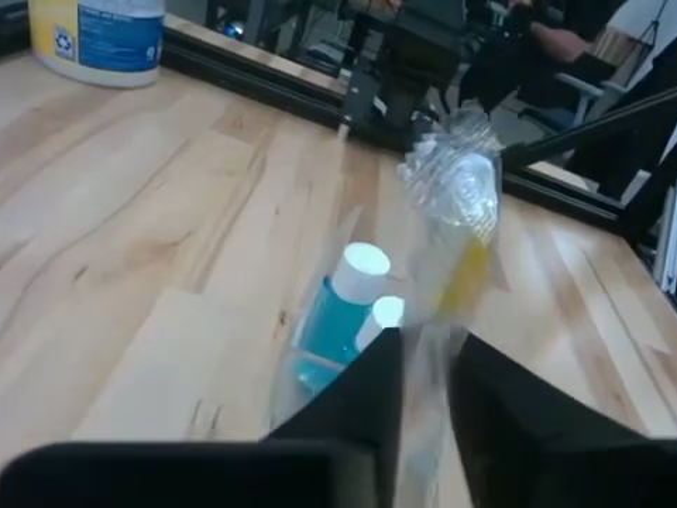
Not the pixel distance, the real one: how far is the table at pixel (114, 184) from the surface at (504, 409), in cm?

The vector from the table at pixel (114, 184) to the surface at (504, 409) has a length of 34.4cm.

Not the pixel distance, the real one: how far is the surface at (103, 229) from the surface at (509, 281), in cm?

The vector from the surface at (103, 229) to the surface at (509, 281) has a length of 32.9cm.

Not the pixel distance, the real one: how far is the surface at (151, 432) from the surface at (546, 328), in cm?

The vector from the surface at (151, 432) to the surface at (546, 328) has a length of 30.7cm.

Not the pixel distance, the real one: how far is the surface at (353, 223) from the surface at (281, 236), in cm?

The vector from the surface at (353, 223) to the surface at (281, 236) has a length of 7.4cm.

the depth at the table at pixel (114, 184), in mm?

The estimated depth of the table at pixel (114, 184) from the camera is 346mm.

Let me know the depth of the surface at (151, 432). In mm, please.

The surface at (151, 432) lies at roughly 215mm from the camera.

